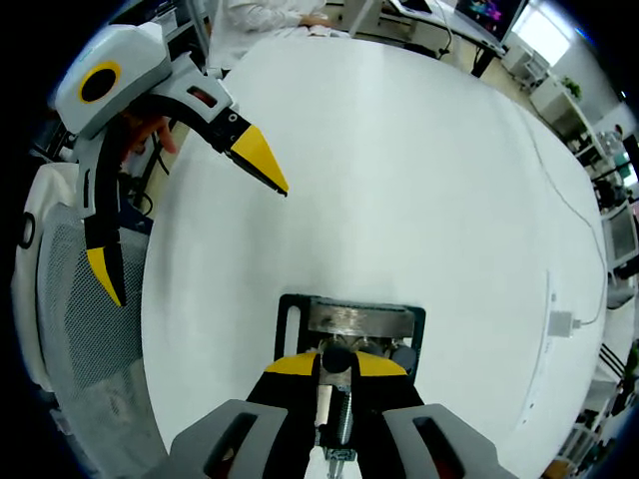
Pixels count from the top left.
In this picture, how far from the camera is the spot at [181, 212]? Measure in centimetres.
about 20 cm
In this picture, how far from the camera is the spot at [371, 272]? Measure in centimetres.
about 19 cm
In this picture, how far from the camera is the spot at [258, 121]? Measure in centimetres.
about 22 cm
